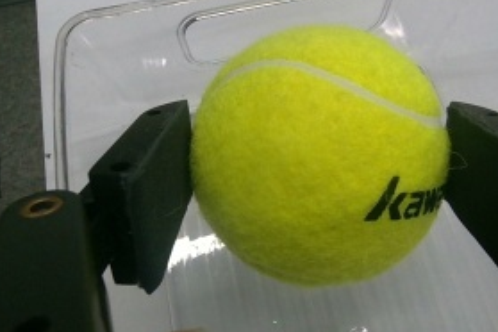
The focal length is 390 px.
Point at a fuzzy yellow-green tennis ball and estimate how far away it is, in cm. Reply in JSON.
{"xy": [320, 157], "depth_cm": 6.6}
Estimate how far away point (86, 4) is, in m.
0.228
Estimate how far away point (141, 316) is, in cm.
16.4
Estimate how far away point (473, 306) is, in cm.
16.8
